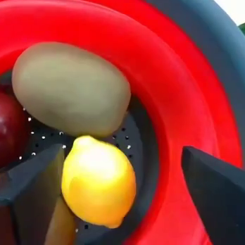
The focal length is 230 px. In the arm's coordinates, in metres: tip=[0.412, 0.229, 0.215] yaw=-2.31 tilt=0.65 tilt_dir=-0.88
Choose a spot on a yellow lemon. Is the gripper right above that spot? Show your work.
Yellow lemon: pixel (98, 181)
Where the gripper would land: (120, 162)
Gap right in the picture ~ -0.012 m
Gap up in the picture ~ -0.009 m
Picture right, in the arm's axes = (cos(yaw), sin(yaw)) = (cos(-2.31), sin(-2.31)) = (-0.674, -0.739)
Picture up, in the arm's axes = (-sin(yaw), cos(yaw)) = (0.739, -0.674)
Move = gap right * picture right + gap up * picture up = -0.012 * (-0.674, -0.739) + (-0.009) * (0.739, -0.674) = (0.001, 0.015) m
Target = tip + move = (0.412, 0.229) + (0.001, 0.015) = (0.413, 0.244) m
Length of the move = sqrt(0.001**2 + 0.015**2) = 0.015 m
Lined up (within 0.02 m)? 0.015 < 0.02, so yes
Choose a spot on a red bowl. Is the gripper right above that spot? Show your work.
Red bowl: pixel (172, 97)
Where the gripper would land: (120, 162)
Gap right in the picture ~ 0.030 m
Gap up in the picture ~ 0.037 m
Picture right, in the arm's axes = (cos(yaw), sin(yaw)) = (cos(-2.31), sin(-2.31)) = (-0.674, -0.739)
Picture up, in the arm's axes = (-sin(yaw), cos(yaw)) = (0.739, -0.674)
Move = gap right * picture right + gap up * picture up = 0.030 * (-0.674, -0.739) + 0.037 * (0.739, -0.674) = (0.007, -0.047) m
Target = tip + move = (0.412, 0.229) + (0.007, -0.047) = (0.419, 0.182) m
Length of the move = sqrt(0.007**2 + (-0.047)**2) = 0.048 m
Lined up (within 0.02 m)? 0.048 >= 0.02, so no
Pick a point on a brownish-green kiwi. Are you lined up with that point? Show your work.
Brownish-green kiwi: pixel (71, 88)
Where the gripper would land: (120, 162)
Gap right in the picture ~ -0.027 m
Gap up in the picture ~ 0.037 m
Picture right, in the arm's axes = (cos(yaw), sin(yaw)) = (cos(-2.31), sin(-2.31)) = (-0.674, -0.739)
Picture up, in the arm's axes = (-sin(yaw), cos(yaw)) = (0.739, -0.674)
Move = gap right * picture right + gap up * picture up = -0.027 * (-0.674, -0.739) + 0.037 * (0.739, -0.674) = (0.046, -0.005) m
Target = tip + move = (0.412, 0.229) + (0.046, -0.005) = (0.458, 0.224) m
Length of the move = sqrt(0.046**2 + (-0.005)**2) = 0.046 m
Lined up (within 0.02 m)? 0.046 >= 0.02, so no
